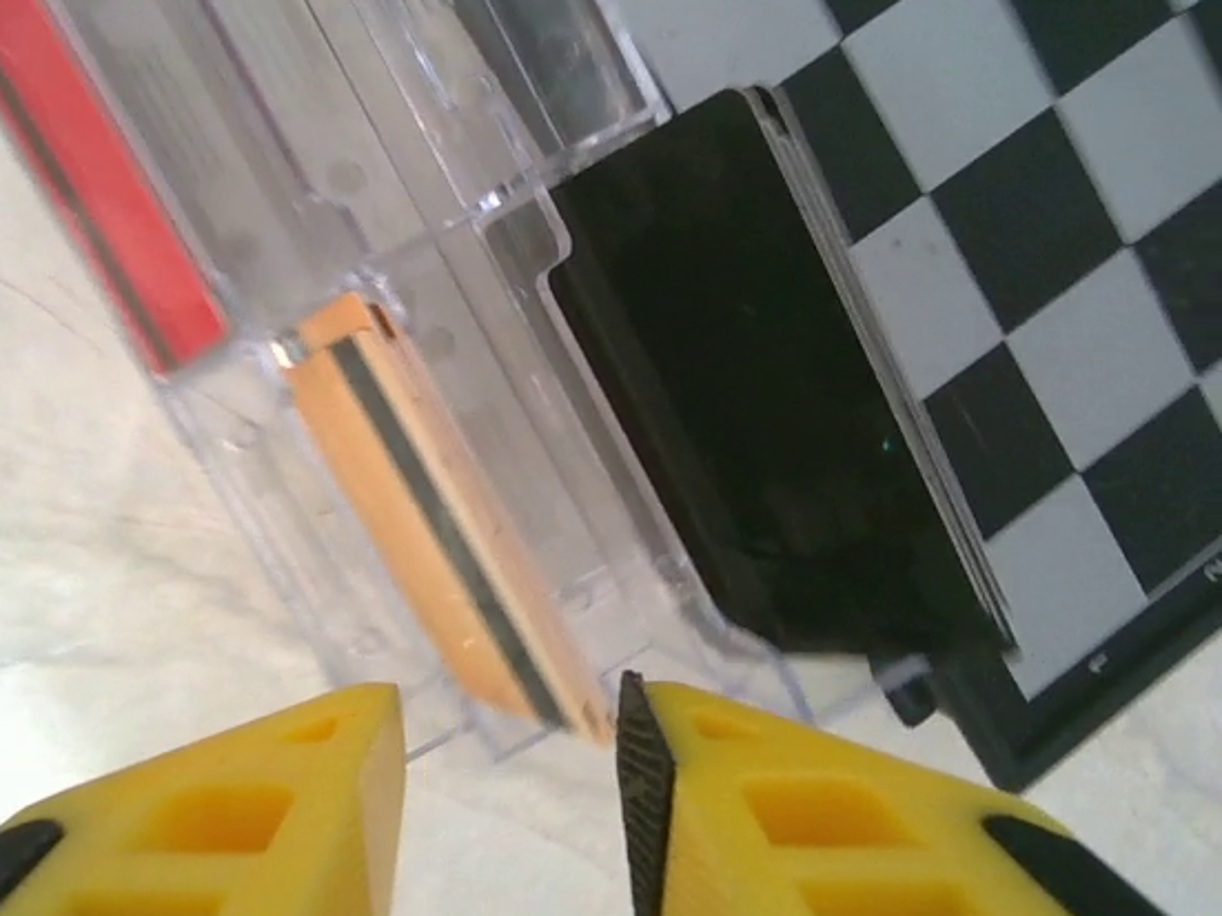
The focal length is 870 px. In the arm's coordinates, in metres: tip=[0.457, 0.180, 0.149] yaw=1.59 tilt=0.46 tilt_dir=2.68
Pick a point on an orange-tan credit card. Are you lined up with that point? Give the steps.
Orange-tan credit card: at (435, 531)
Going straight down, the gripper lands at: (425, 565)
Gap right in the picture ≈ 0.001 m
Gap up in the picture ≈ 0.008 m
Picture right, in the arm's axes = (cos(yaw), sin(yaw)) = (cos(1.59), sin(1.59)) = (-0.019, 1.000)
Picture up, in the arm's axes = (-sin(yaw), cos(yaw)) = (-1.000, -0.019)
Move = gap right · picture right + gap up · picture up = 0.001 · (-0.019, 1.000) + 0.008 · (-1.000, -0.019) = (-0.008, 0.001) m
Goal = tip + move = (0.457, 0.180) + (-0.008, 0.001) = (0.449, 0.181) m
Length of the move = √((-0.008)² + 0.001²) = 0.008 m
Lined up (within 0.02 m)? 0.008 < 0.02, so yes
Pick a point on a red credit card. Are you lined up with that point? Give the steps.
Red credit card: at (80, 176)
Going straight down, the gripper lands at: (425, 565)
Gap right in the picture ≈ -0.066 m
Gap up in the picture ≈ 0.079 m
Picture right, in the arm's axes = (cos(yaw), sin(yaw)) = (cos(1.59), sin(1.59)) = (-0.019, 1.000)
Picture up, in the arm's axes = (-sin(yaw), cos(yaw)) = (-1.000, -0.019)
Move = gap right · picture right + gap up · picture up = -0.066 · (-0.019, 1.000) + 0.079 · (-1.000, -0.019) = (-0.078, -0.068) m
Goal = tip + move = (0.457, 0.180) + (-0.078, -0.068) = (0.379, 0.112) m
Length of the move = √((-0.078)² + (-0.068)²) = 0.103 m
Lined up (within 0.02 m)? 0.103 ≥ 0.02, so no
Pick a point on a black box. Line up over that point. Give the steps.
Black box: at (757, 398)
Going straight down, the gripper lands at: (425, 565)
Gap right in the picture ≈ 0.045 m
Gap up in the picture ≈ 0.033 m
Picture right, in the arm's axes = (cos(yaw), sin(yaw)) = (cos(1.59), sin(1.59)) = (-0.019, 1.000)
Picture up, in the arm's axes = (-sin(yaw), cos(yaw)) = (-1.000, -0.019)
Move = gap right · picture right + gap up · picture up = 0.045 · (-0.019, 1.000) + 0.033 · (-1.000, -0.019) = (-0.034, 0.044) m
Goal = tip + move = (0.457, 0.180) + (-0.034, 0.044) = (0.423, 0.224) m
Length of the move = √((-0.034)² + 0.044²) = 0.056 m
Lined up before moving (within 0.02 m)? 0.056 ≥ 0.02, so no
